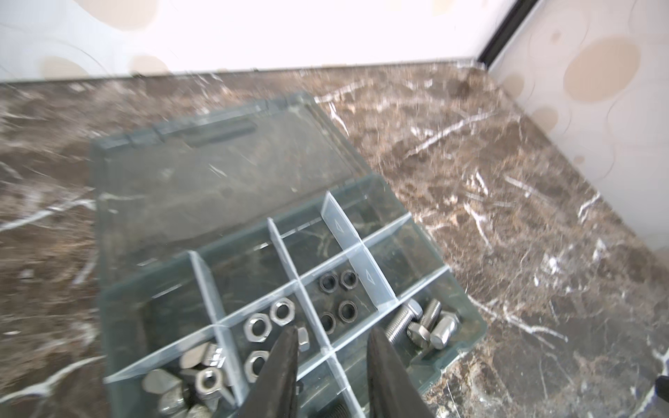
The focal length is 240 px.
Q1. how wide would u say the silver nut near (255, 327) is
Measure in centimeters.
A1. 2.7 cm

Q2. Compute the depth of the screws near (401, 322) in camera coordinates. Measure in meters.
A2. 0.250 m

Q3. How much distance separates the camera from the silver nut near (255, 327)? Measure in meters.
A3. 0.233 m

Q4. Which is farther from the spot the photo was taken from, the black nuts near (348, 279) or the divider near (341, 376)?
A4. the black nuts

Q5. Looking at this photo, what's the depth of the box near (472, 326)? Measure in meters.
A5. 0.243 m

